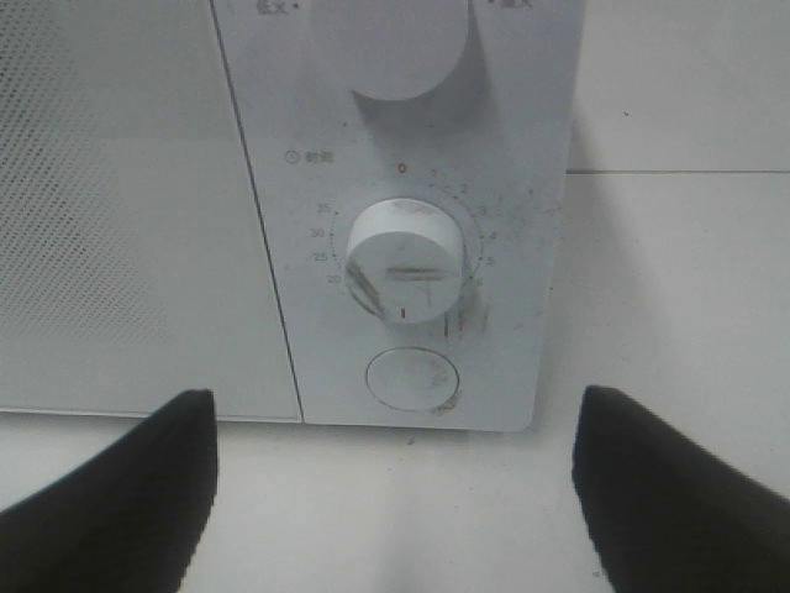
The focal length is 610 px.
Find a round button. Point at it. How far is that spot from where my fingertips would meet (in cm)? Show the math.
Where the fingertips would meet: at (395, 433), depth ≈ 12.0 cm
Round button: at (412, 377), depth ≈ 23.3 cm
Ahead = object depth − fingertip depth = 23.3 − 12.0 = 11.3 cm
Right of the fingertips ≈ 0.7 cm
Down from the fingertips ≈ 0.8 cm
Total distance = √(ahead² + right² + down²) = √(11.3² + 0.7² + 0.8²) = 11.3 cm
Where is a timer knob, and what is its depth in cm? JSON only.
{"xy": [405, 263], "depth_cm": 18.1}
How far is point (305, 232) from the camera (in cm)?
19.6
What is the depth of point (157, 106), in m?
0.175
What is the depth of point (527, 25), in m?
0.153
